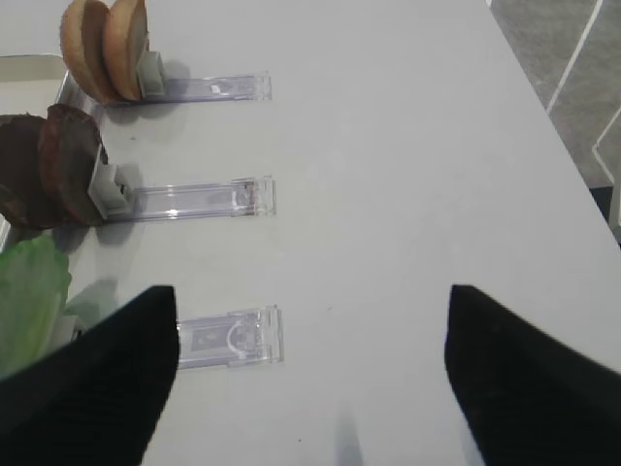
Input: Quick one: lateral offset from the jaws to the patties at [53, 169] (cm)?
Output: left: 17.1 centimeters
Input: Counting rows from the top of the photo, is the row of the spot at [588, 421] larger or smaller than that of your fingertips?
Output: larger
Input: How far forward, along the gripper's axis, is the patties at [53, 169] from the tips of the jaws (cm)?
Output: around 20.5 centimeters
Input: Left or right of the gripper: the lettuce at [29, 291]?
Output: left
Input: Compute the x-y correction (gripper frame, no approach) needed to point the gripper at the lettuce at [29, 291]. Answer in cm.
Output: left: 16.2 centimeters; down: 7.2 centimeters
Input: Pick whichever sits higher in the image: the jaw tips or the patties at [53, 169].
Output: the patties at [53, 169]
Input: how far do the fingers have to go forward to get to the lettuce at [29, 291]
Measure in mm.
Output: around 136 millimeters
